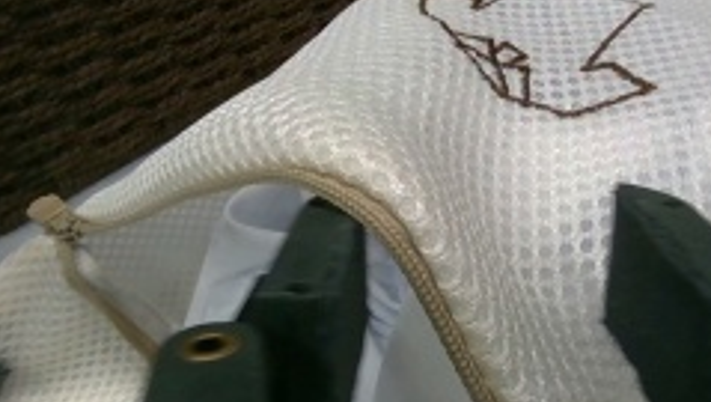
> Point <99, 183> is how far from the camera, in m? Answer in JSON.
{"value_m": 0.292}
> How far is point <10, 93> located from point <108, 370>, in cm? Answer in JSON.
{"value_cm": 11.5}
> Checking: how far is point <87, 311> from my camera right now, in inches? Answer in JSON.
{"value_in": 8.2}
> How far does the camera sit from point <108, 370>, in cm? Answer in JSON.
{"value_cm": 21.1}
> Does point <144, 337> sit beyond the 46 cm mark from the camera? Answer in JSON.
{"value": false}
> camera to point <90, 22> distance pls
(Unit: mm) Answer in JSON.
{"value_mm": 265}
